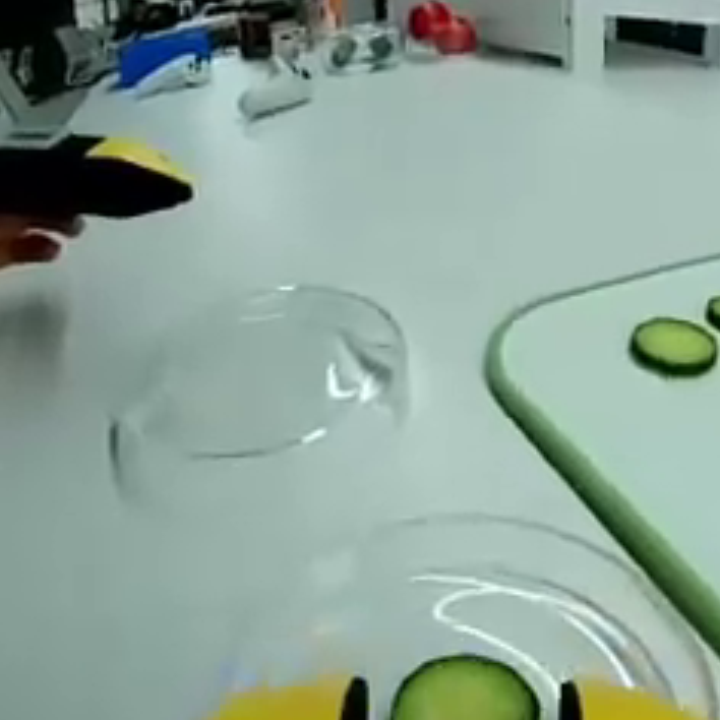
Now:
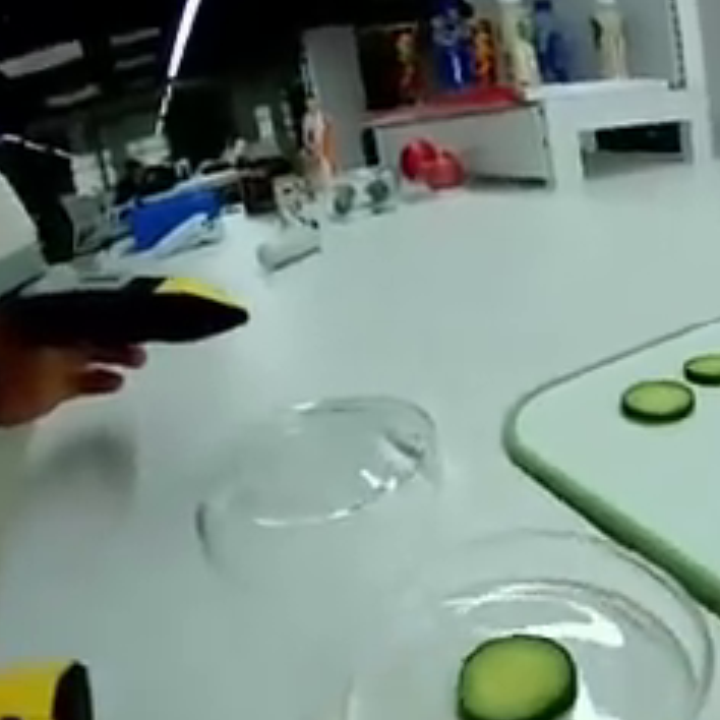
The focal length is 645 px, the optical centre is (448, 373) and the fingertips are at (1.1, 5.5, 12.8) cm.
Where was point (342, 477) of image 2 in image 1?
[291, 392]
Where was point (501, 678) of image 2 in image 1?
[448, 714]
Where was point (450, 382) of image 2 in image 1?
[430, 279]
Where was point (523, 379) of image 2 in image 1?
[515, 290]
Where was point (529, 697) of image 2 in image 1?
out of view
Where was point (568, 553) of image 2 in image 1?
[548, 540]
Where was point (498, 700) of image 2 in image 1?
out of view
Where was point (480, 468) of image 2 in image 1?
[453, 399]
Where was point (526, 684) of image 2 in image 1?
out of view
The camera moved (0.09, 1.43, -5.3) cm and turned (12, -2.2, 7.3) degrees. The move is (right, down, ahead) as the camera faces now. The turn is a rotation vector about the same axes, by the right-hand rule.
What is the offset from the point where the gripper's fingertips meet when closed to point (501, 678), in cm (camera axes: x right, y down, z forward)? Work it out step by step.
In image 1: (448, 714)
Lens distortion: noticeable, but triangulation still works here
Corrected for the turn = (448, 714) rotated by (-12, 2.2, -7.3) degrees = (534, 907)
Parallax in y = 907 - 678 = 229 px
Pixels from centre = 907 - 373 = 534 px
Depth = (focal length * move down - pixels from centre * move ahead) / parallax = (645 * 1.43 - 534 * (-5.3)) / 229 = (922.35 - (-2830.2)) / 229 = 3752.55 / 229 = 16.4 cm
Right of the camera: about 1.5 cm
Down from the camera: about 8.5 cm
From the fingertips = (right, down, depth) - fingertips = (1.5, 8.5, 16.4) - (1.1, 5.5, 12.8) = (0.4, 3.0, 3.6) cm
Is that point where the fingertips would close? no
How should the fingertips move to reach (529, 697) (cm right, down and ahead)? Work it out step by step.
In image 1: out of view, so can't triangulate
Depth by eye: about 14.9 cm
Right of the camera: about 2.1 cm
Down from the camera: about 8.3 cm
From the fingertips = (right, down, depth) - fingertips = (2.1, 8.3, 14.9) - (1.1, 5.5, 12.8) = (1.0, 2.8, 2.1) cm
Is that point where the fingertips would close? no
